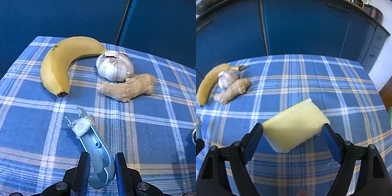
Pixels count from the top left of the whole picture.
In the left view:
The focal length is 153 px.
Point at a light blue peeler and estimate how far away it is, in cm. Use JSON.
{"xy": [98, 158], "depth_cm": 12.6}
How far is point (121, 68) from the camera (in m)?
0.204
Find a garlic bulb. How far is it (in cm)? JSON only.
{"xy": [114, 66], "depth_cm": 20.2}
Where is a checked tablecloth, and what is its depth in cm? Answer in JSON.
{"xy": [27, 136], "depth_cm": 14.4}
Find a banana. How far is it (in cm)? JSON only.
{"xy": [62, 64], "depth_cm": 18.8}
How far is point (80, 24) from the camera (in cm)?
35.3
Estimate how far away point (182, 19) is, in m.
0.405
